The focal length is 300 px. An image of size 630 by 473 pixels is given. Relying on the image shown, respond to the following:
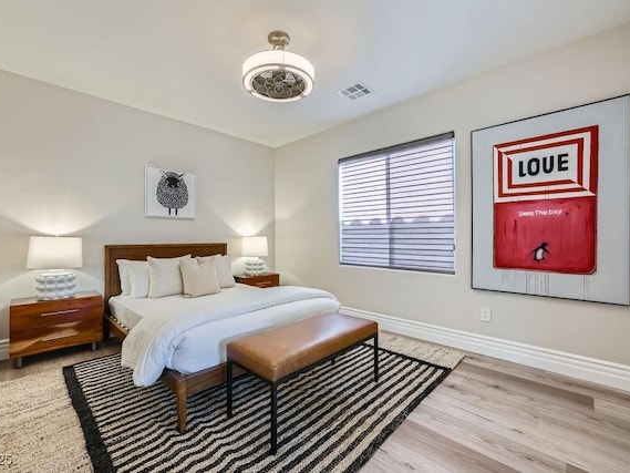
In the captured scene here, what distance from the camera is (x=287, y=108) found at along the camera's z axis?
11.7 ft

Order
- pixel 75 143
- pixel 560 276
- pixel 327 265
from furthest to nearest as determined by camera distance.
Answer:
pixel 327 265, pixel 75 143, pixel 560 276

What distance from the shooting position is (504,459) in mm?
1609

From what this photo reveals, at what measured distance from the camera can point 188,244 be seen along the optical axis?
393cm

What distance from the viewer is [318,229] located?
4.43 metres

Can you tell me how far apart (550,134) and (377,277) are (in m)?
2.18

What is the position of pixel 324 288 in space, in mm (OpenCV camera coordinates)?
(136, 760, 4368)

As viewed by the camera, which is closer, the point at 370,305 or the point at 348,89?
the point at 348,89

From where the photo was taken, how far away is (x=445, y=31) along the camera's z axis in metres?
2.31

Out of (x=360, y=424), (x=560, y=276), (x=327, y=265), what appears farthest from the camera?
(x=327, y=265)

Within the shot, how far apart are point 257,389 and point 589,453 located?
6.53 ft

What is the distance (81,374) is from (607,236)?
14.1 feet

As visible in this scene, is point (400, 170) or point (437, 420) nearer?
point (437, 420)

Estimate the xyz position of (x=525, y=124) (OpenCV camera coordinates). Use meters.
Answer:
(1.83, -0.97, 2.68)

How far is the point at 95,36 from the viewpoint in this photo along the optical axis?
225cm

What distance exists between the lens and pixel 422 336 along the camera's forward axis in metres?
3.35

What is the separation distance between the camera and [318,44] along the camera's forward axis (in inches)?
94.2

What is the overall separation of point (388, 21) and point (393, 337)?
2.98m

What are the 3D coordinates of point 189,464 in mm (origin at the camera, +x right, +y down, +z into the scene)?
(-641, 1164, 1501)

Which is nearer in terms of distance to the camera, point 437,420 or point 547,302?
point 437,420

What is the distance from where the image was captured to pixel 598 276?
238 cm

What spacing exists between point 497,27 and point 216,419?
338cm

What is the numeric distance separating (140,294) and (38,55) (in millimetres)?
2281
